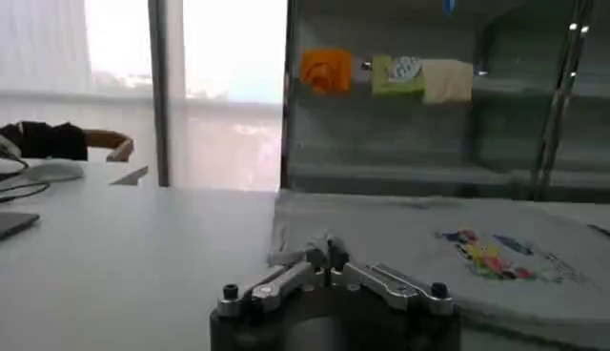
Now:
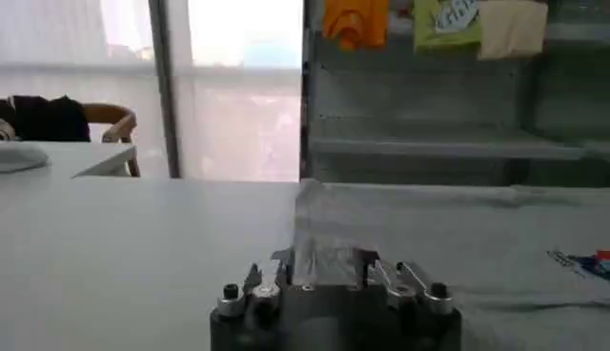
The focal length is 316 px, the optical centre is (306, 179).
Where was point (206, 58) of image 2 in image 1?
[197, 94]
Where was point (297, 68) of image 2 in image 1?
[279, 104]
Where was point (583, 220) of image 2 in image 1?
[466, 217]
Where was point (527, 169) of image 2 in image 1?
[474, 193]
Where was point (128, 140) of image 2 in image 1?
[126, 161]
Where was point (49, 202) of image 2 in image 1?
[98, 201]
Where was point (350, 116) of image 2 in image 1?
[324, 146]
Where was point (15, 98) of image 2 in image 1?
[23, 124]
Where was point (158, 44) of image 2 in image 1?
[157, 80]
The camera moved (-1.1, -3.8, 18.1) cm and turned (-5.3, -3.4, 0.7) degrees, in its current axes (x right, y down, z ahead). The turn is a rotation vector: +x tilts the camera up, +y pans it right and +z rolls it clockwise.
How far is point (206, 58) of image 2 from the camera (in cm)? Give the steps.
Same point in image 1: (197, 94)
Lens distortion: small
With the camera's turn undone = (197, 94) rotated by (5.3, 3.4, -0.7) degrees = (214, 65)
Parallax in x = 214 − 206 = 8 px, too small to triangulate
Depth by eye ≈ 151.0 cm
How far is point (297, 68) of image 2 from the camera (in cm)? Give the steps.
Same point in image 1: (279, 104)
Lens distortion: small
With the camera's turn undone = (279, 104) rotated by (5.3, 3.4, -0.7) degrees = (296, 73)
Parallax in y = 73 − 68 = 5 px, too small to triangulate
Depth by eye ≈ 147.1 cm
